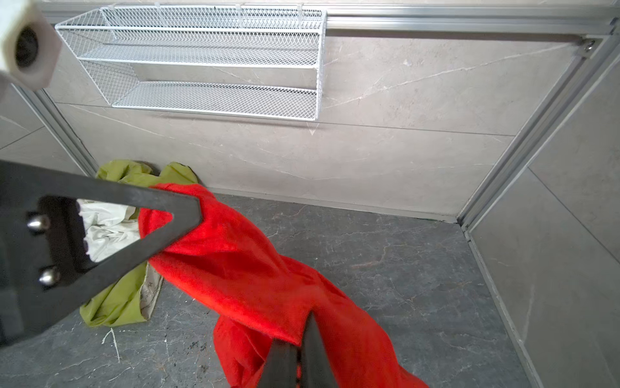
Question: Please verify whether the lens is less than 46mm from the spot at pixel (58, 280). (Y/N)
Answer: N

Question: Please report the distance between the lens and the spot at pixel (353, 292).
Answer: 468mm.

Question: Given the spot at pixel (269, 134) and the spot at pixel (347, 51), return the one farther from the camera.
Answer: The spot at pixel (269, 134) sits farther back.

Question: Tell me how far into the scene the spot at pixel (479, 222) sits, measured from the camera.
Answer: About 581mm from the camera.

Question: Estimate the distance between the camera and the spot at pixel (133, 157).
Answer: Around 700mm.

